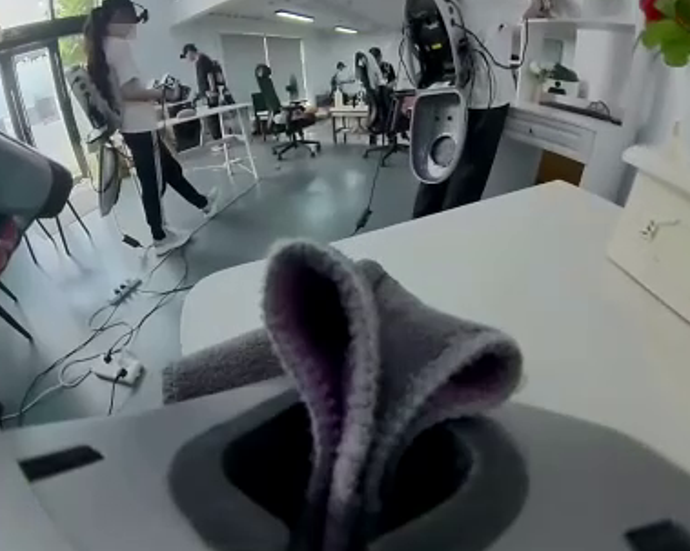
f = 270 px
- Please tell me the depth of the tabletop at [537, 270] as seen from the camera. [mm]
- It's 174mm away.
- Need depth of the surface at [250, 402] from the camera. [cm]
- I'd estimate 7.8cm.
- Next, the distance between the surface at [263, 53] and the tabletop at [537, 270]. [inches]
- It comes to 216.2in.
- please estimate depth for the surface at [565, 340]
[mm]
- Its depth is about 128mm.
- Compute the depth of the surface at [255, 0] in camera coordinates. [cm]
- Maybe 286.3cm.
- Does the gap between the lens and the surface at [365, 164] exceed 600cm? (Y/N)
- N
